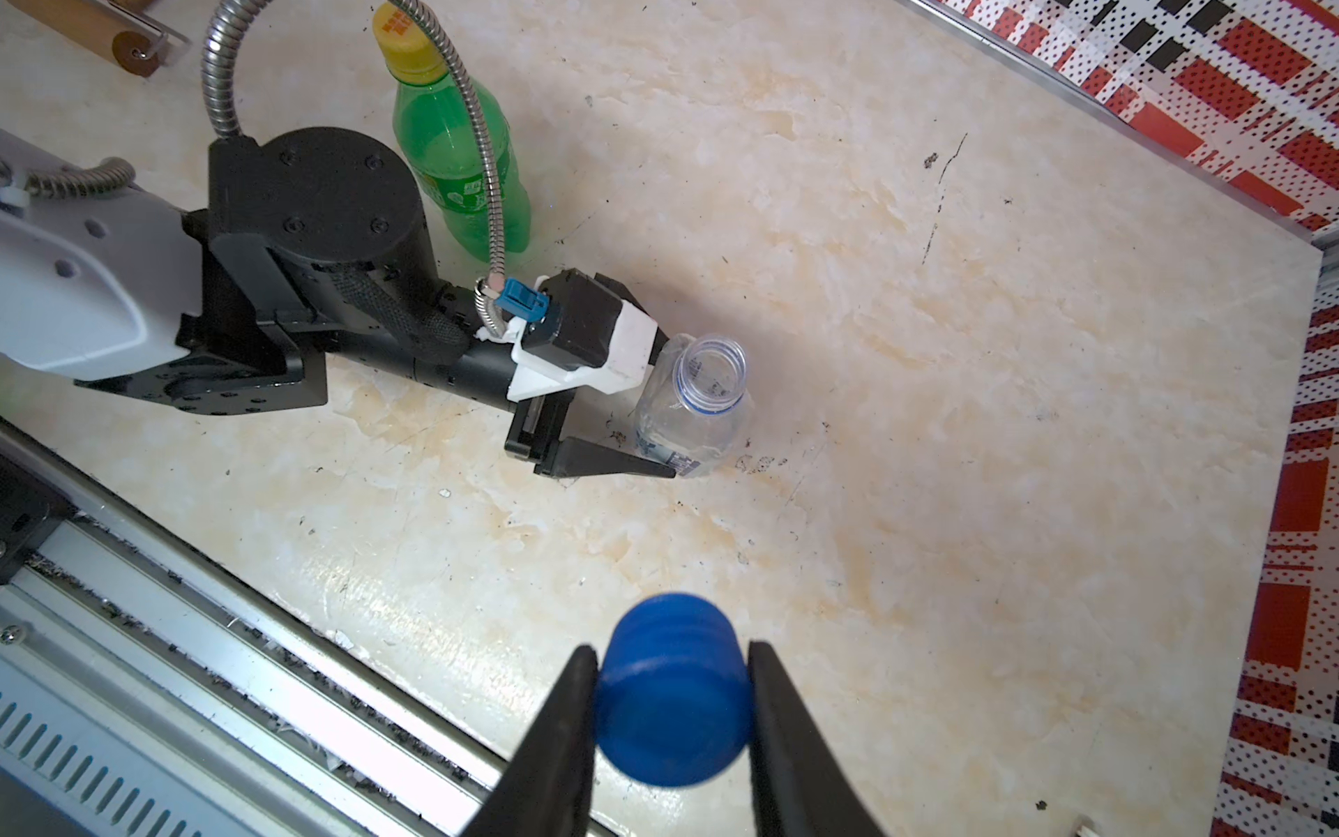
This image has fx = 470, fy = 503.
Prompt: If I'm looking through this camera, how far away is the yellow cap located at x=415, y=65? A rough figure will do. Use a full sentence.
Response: The yellow cap located at x=415, y=65 has a depth from the camera of 23 centimetres.

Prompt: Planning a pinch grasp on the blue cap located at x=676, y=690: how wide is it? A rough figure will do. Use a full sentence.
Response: In reality, the blue cap located at x=676, y=690 is 3 centimetres wide.

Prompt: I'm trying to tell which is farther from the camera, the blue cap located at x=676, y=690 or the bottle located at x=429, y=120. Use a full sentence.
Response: In this photo, of the blue cap located at x=676, y=690 and the bottle located at x=429, y=120, the more distant one is the bottle.

